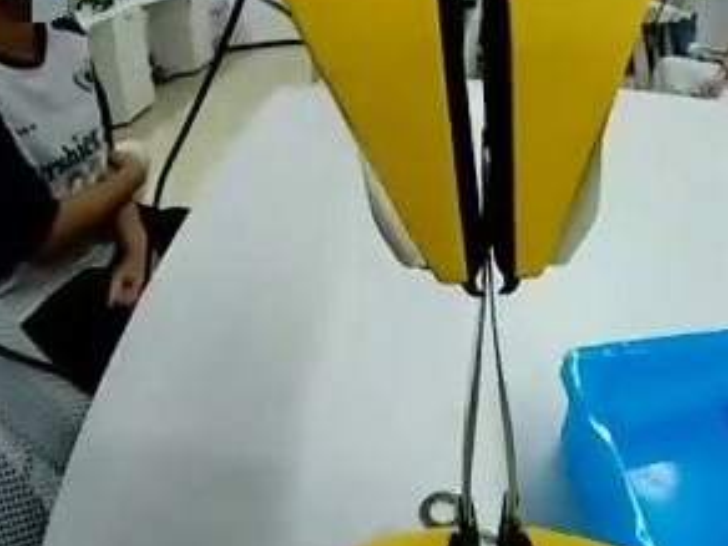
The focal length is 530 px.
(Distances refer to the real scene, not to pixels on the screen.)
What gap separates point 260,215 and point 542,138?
1.190 ft

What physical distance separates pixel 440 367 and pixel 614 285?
0.430ft

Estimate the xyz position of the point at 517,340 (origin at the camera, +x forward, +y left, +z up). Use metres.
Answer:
(0.274, -0.082, -0.036)

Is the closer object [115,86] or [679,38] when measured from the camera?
[679,38]

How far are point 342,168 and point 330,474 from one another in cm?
30.4

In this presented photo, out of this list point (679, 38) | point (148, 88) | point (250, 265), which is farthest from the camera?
point (148, 88)

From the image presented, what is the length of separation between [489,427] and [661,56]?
94.80 inches

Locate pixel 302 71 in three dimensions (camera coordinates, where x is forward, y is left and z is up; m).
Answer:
(3.686, 0.504, 1.466)

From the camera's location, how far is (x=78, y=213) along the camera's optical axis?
69.1 cm

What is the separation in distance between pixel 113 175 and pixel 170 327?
59.1cm

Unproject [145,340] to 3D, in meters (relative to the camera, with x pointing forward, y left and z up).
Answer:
(0.300, 0.134, -0.038)

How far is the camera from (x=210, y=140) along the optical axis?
266.7cm

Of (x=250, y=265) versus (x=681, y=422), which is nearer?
(x=681, y=422)

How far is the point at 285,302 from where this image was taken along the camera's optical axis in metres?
0.316

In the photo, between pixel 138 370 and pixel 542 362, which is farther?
pixel 138 370

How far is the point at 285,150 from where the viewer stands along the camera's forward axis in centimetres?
50.9

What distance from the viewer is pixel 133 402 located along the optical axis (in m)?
0.260

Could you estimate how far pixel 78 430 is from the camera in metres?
0.254

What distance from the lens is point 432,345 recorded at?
0.906 feet

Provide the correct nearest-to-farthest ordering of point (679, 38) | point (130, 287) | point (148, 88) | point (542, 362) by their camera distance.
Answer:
point (542, 362), point (130, 287), point (679, 38), point (148, 88)

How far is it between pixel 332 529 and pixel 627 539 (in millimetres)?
114

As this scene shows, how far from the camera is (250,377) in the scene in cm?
26.9

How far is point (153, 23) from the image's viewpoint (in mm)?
3617
